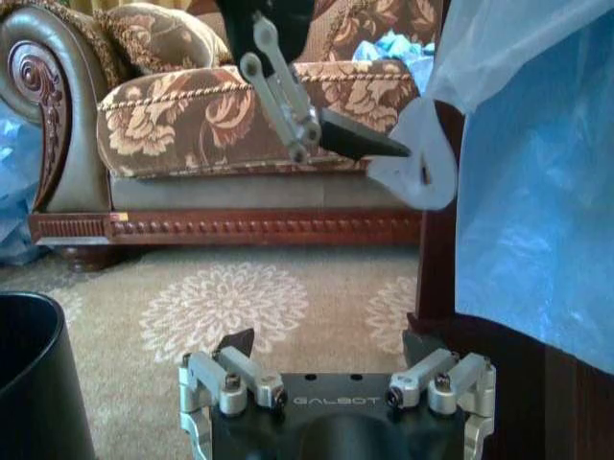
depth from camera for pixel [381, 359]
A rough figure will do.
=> Roughly 662 mm from the viewpoint.
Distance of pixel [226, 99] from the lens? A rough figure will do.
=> Looks like 830 mm.
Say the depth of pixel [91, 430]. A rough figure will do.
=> Approximately 532 mm.
